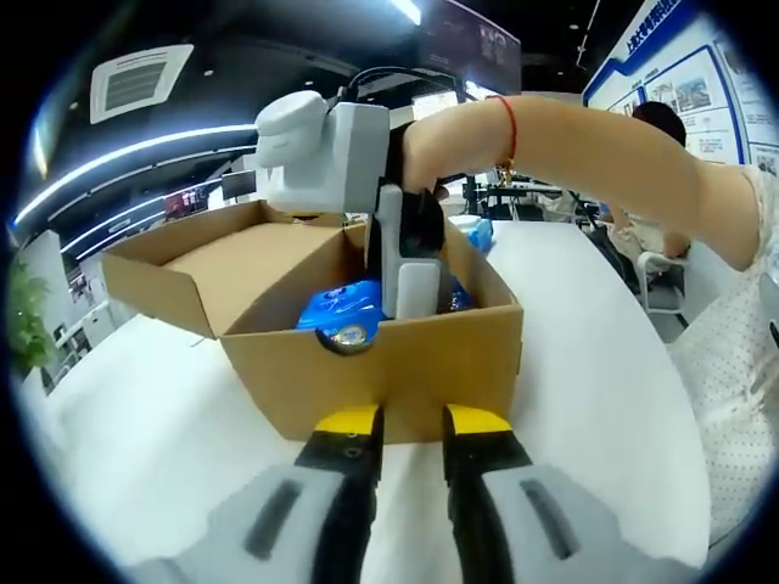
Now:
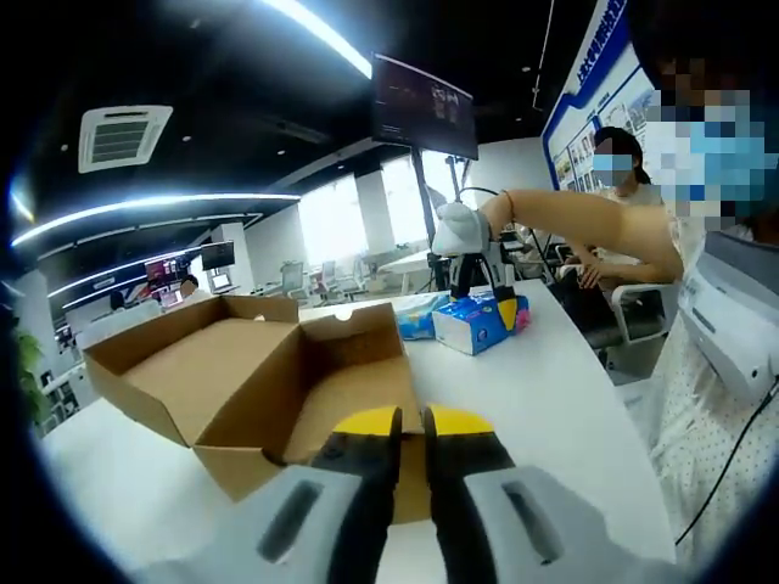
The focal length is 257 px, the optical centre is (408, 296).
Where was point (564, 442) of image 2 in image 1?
[613, 364]
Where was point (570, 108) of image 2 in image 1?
[615, 73]
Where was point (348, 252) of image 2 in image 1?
hidden
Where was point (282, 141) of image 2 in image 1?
[310, 73]
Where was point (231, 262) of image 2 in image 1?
[253, 190]
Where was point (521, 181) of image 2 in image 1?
hidden
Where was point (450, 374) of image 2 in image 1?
hidden
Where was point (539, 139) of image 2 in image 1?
[580, 96]
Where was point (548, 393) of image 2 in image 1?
[594, 319]
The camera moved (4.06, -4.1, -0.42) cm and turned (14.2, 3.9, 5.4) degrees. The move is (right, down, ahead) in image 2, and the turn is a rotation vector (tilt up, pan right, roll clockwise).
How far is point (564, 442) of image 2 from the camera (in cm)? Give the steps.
Same point in image 1: (613, 364)
Lens distortion: too large to triangulate
Depth by eye ≈ 15.9 cm
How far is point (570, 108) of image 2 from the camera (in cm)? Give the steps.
Same point in image 1: (615, 73)
Lens distortion: too large to triangulate
Depth by eye ≈ 188.1 cm
